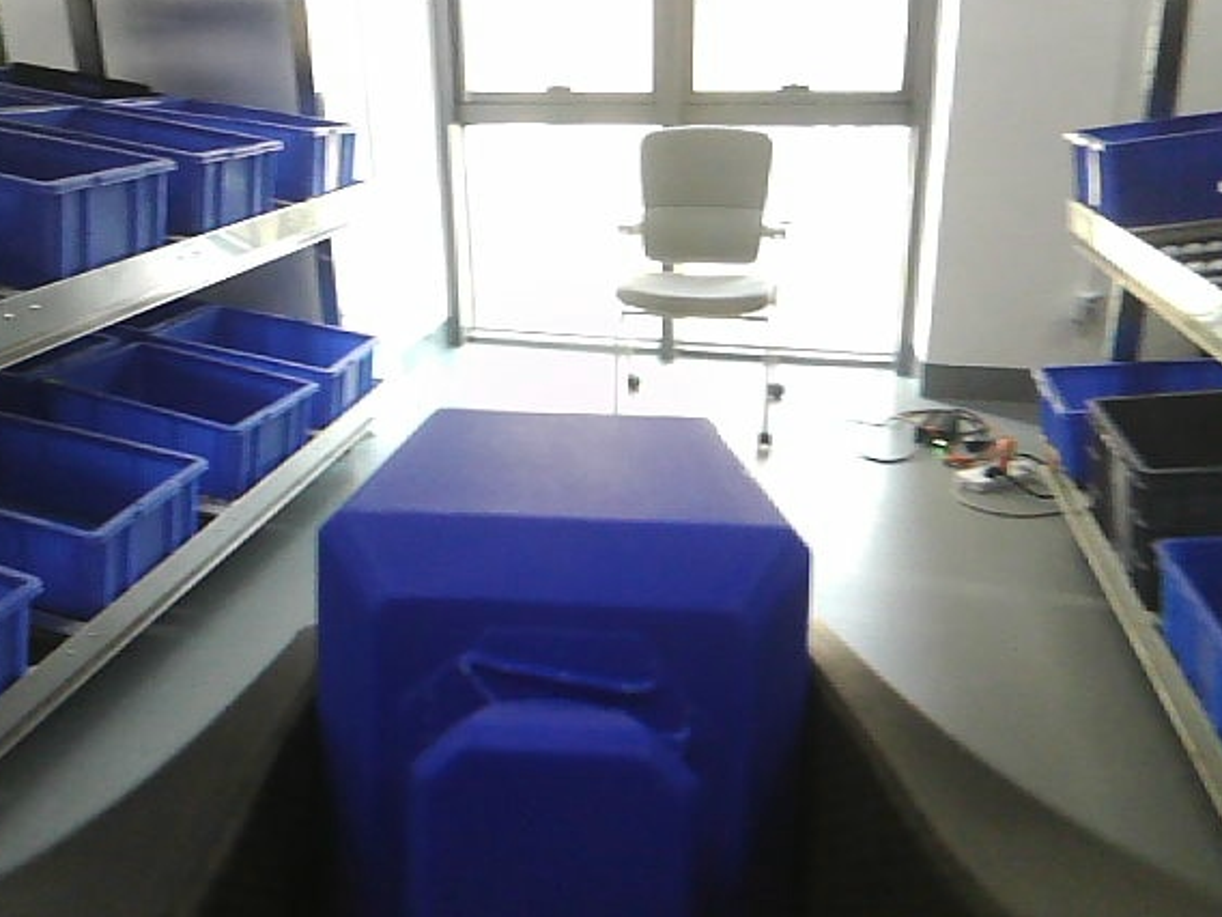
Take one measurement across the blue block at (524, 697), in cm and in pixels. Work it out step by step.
Real span: about 4.4 cm
Edge pixels: (319, 697), (805, 697)
Apparent span = 805 - 319 = 486 px
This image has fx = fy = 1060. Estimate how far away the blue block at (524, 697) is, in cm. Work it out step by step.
Distance = focal length * real span / apparent span = 1060 * 4.4 / 486 = 9.6 cm
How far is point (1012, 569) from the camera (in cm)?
233.5
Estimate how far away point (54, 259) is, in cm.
158.3
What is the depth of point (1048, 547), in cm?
242.8
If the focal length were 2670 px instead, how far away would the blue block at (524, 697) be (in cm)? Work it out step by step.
Distance = focal length * real span / apparent span = 2670 * 4.4 / 486 = 24.2 cm
